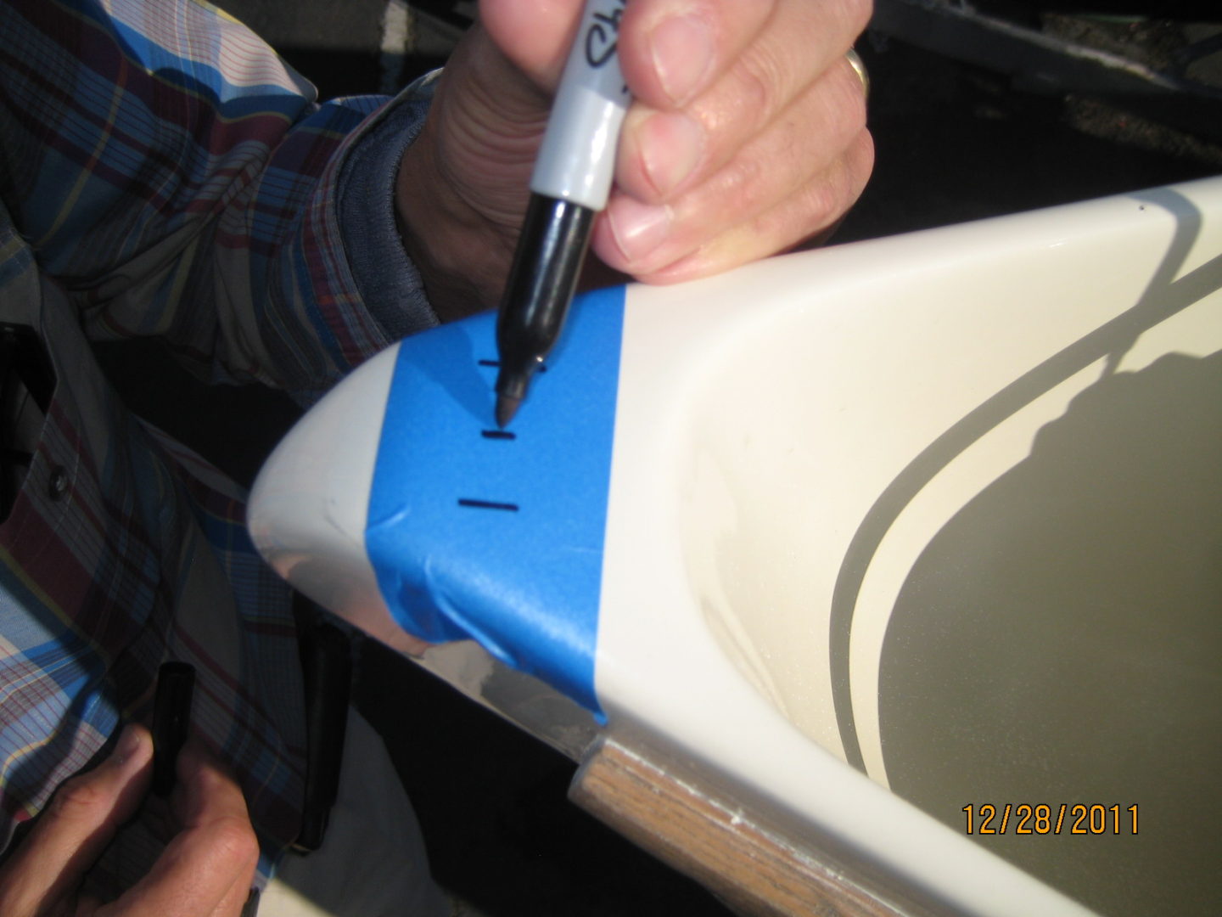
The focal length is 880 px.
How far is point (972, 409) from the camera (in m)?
0.209
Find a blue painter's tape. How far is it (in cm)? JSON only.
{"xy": [501, 497], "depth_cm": 14.5}
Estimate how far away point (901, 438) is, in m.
0.203
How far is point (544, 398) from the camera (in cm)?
15.4
